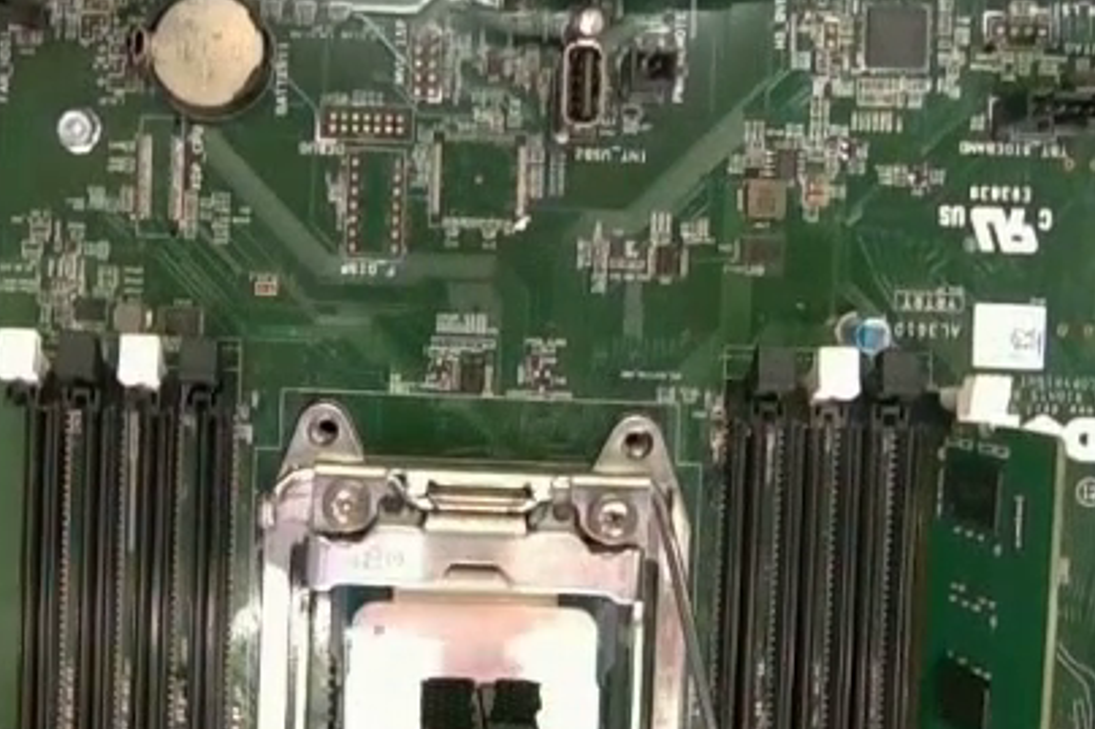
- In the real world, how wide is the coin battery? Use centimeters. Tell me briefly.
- That'd be about 2.2 centimeters.
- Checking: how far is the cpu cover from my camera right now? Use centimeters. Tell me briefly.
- Depth: 18.6 centimeters.
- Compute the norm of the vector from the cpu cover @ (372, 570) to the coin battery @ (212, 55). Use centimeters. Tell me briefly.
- My estimate is 9.3 centimeters.
